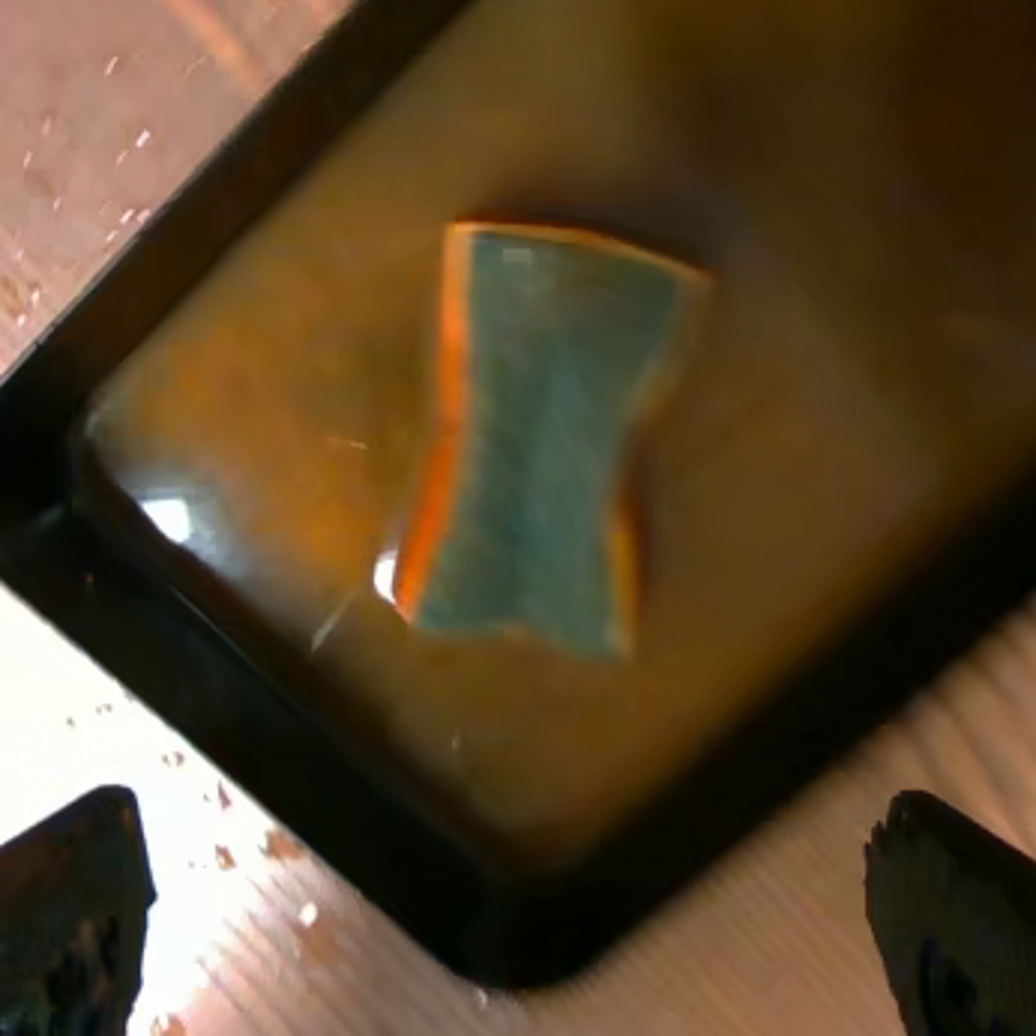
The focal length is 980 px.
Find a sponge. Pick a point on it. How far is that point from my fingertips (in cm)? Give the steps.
Where the fingertips would meet: at (501, 843), depth ≈ 9.5 cm
Sponge: at (567, 315), depth ≈ 20.0 cm
Forward = object depth - fingertip depth = 20.0 - 9.5 = 10.5 cm
Right of the fingertips ≈ 1.2 cm
Down from the fingertips ≈ -7.1 cm
Straight-line distance = sqrt(forward^2 + right^2 + down^2) = sqrt(10.5^2 + 1.2^2 + (-7.1)^2) = 12.7 cm
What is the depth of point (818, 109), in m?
0.22
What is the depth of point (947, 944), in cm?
8.1
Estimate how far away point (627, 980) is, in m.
0.28
